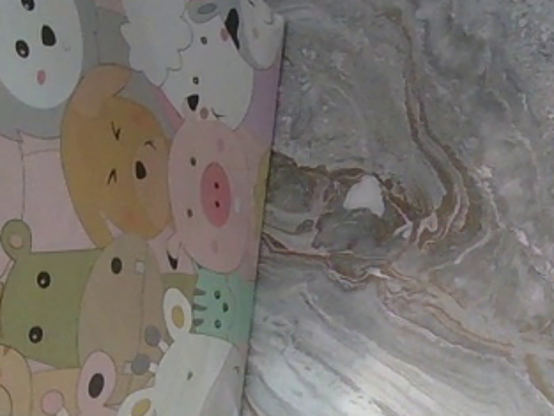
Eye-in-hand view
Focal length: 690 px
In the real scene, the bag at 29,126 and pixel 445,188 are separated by 0.162 metres, point to point.
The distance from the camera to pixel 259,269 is 0.342 metres.
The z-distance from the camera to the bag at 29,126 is 0.237 metres.
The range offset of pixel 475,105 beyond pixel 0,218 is 0.070 metres.
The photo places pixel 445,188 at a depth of 0.296 metres.
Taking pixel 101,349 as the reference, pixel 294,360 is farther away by 0.050 metres.
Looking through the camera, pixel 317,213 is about 0.331 metres away.
